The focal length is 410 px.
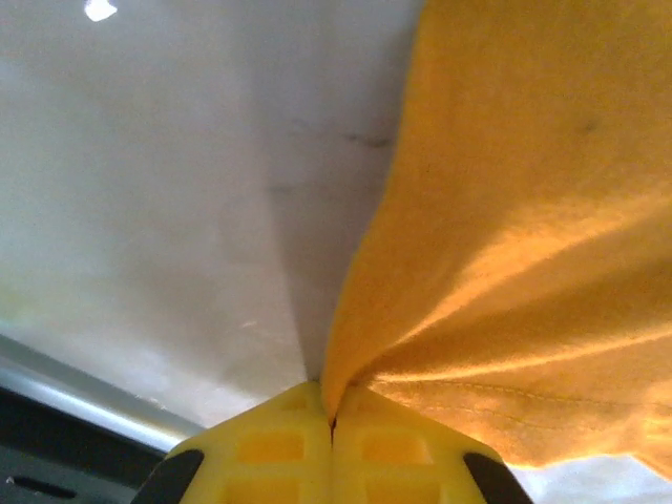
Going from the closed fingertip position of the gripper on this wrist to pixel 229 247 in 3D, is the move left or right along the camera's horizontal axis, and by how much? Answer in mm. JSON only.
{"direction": "left", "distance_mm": 18}

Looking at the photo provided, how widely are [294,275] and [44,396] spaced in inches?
2.72

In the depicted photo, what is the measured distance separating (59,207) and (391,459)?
0.069 meters

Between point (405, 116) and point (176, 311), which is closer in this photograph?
point (405, 116)

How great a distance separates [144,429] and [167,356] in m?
0.032

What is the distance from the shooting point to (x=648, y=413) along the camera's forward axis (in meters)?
0.104

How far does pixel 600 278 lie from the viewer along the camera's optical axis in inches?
3.01

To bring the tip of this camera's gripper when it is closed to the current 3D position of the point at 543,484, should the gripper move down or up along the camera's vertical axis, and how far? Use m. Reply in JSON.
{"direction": "down", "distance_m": 0.040}

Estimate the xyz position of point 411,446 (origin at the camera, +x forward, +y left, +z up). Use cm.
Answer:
(7.1, -1.4, -3.3)

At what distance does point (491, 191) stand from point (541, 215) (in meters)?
0.010

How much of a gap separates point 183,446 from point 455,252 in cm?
5.4

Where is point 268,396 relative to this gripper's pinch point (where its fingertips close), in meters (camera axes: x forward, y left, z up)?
(0.003, 0.015, 0.001)

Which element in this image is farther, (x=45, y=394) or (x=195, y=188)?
(x=45, y=394)

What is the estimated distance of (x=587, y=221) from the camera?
0.221 feet

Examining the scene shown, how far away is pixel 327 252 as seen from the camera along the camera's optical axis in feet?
0.233

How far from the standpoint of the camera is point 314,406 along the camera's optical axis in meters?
0.079

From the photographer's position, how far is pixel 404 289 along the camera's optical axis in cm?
7.3

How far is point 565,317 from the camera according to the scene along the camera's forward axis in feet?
0.265

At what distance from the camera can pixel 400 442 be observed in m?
0.071

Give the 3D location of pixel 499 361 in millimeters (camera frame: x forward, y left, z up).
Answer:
(83, -35, -22)

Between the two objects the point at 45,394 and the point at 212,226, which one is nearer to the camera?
the point at 212,226

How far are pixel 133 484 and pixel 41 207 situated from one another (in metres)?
0.083

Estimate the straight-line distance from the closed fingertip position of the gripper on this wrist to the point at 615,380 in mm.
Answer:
67

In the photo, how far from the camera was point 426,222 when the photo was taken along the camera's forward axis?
66 millimetres

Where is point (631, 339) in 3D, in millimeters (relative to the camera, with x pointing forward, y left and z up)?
(81, -60, -17)
